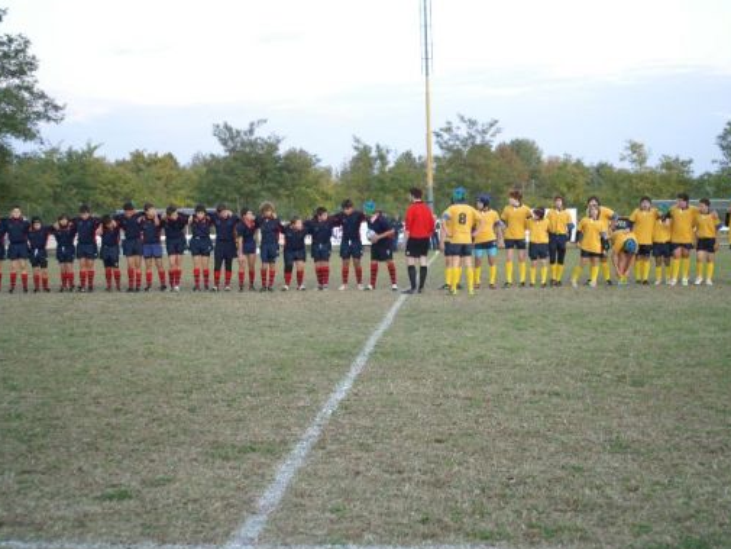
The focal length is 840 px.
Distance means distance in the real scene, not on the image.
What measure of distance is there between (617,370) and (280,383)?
3518mm

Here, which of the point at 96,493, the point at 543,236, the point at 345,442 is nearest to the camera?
the point at 96,493

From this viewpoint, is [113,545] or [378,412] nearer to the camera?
[113,545]

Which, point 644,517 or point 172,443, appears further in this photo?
point 172,443

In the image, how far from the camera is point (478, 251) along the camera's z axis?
1798 centimetres

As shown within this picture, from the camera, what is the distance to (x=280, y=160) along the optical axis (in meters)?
51.1

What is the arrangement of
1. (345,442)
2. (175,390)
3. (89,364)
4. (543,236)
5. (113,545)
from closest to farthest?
(113,545), (345,442), (175,390), (89,364), (543,236)

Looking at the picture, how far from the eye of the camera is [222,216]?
18.8 metres

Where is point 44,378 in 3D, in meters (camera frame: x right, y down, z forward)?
(-3.38, 1.10, 8.94)

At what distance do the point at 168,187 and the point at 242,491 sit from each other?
210 ft

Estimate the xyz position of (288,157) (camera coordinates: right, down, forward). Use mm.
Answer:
(-4635, -7096, 50980)

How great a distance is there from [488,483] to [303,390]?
10.2ft

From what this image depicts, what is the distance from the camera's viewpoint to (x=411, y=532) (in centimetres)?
449

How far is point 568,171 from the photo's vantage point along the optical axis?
61.2 meters

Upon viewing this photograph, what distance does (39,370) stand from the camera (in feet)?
31.0

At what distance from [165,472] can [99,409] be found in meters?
2.16

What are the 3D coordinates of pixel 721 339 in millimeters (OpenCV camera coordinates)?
(4537, 830, 10553)

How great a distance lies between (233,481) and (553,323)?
7.81 m

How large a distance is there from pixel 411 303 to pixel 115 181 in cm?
4621

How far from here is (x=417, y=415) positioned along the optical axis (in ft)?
22.9

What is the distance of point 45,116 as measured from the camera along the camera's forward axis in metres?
48.1

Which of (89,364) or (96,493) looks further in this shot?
(89,364)

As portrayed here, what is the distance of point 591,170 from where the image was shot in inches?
2530
